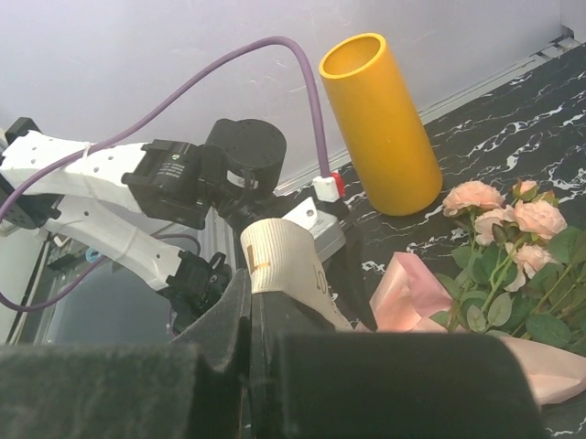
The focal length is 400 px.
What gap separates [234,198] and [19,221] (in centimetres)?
31.5

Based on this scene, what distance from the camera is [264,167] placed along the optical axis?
0.331 m

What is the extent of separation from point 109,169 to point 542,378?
0.476m

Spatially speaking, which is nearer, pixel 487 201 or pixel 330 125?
pixel 487 201

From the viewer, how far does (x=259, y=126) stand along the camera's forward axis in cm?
35.0

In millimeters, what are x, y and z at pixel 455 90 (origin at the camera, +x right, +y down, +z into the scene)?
(336, -270, 857)

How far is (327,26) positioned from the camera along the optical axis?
72.2 cm

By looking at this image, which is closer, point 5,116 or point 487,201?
point 487,201

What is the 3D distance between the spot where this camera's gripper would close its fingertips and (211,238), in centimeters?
72.9

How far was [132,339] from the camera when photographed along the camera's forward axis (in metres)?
0.770

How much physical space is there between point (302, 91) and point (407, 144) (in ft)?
1.019

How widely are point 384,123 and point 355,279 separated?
243mm

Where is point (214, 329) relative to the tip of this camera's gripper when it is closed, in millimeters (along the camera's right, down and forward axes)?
(-2, 3, -65)

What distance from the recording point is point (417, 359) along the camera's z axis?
3.3cm

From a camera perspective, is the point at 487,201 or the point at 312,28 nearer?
the point at 487,201

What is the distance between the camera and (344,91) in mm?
500

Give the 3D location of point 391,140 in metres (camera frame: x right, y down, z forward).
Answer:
(0.132, -0.107, 0.551)

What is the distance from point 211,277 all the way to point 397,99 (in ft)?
1.330

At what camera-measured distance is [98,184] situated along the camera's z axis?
1.319 feet

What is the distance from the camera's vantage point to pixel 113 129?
0.777m

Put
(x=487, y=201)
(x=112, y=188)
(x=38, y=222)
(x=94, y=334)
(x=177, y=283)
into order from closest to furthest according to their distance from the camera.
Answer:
1. (x=112, y=188)
2. (x=38, y=222)
3. (x=487, y=201)
4. (x=177, y=283)
5. (x=94, y=334)

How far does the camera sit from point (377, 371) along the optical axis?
3.3cm

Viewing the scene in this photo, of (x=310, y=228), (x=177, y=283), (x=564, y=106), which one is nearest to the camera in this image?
(x=310, y=228)

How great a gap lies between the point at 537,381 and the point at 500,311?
8.2 centimetres

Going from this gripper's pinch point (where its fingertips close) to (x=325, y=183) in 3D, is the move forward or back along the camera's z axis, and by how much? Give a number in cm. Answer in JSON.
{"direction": "forward", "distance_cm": 15.8}

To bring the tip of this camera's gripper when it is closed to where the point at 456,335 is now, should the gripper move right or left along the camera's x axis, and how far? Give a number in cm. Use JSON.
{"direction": "right", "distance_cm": 2.9}

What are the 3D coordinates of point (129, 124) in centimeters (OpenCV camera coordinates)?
(-33.1, -19.2, 77.8)
